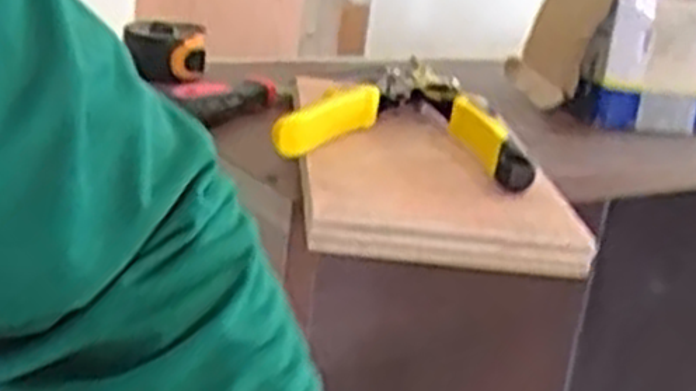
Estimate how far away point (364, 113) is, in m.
0.621
